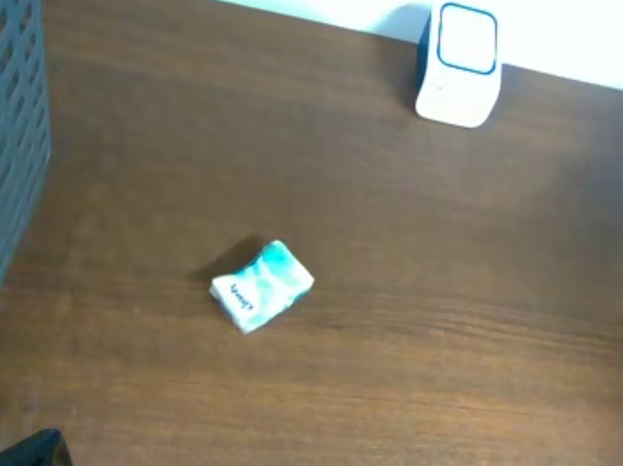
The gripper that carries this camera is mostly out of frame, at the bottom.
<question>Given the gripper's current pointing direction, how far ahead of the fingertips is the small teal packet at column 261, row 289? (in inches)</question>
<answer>13.8 inches.</answer>
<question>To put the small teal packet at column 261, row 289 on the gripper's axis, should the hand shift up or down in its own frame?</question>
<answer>Down.</answer>
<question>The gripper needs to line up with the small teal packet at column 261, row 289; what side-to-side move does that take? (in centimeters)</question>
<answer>Left 8.3 centimeters.</answer>
